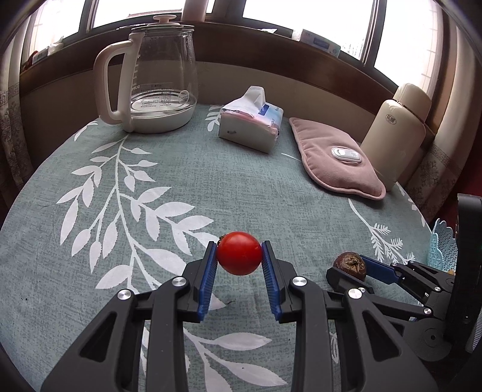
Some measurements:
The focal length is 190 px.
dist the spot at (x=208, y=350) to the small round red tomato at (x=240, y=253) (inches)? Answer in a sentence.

Between the spot at (x=208, y=350) and the small round red tomato at (x=240, y=253), the distance is 3 in.

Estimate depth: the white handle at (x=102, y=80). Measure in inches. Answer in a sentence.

The white handle at (x=102, y=80) is at a depth of 6 in.

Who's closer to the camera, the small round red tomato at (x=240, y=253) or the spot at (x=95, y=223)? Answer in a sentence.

For the small round red tomato at (x=240, y=253) versus the spot at (x=95, y=223), closer to the camera is the small round red tomato at (x=240, y=253).

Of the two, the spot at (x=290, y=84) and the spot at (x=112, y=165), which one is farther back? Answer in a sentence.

Between the spot at (x=112, y=165) and the spot at (x=290, y=84), the one that lies farther from the camera is the spot at (x=290, y=84).

